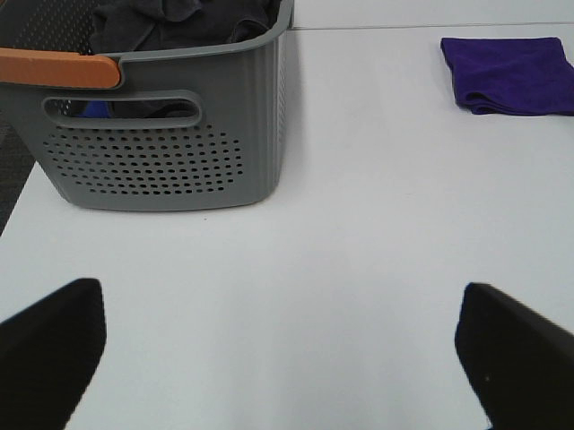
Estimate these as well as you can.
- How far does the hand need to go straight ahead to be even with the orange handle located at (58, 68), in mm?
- Looks like 218 mm.
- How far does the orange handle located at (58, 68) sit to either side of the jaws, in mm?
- 152 mm to the left, approximately.
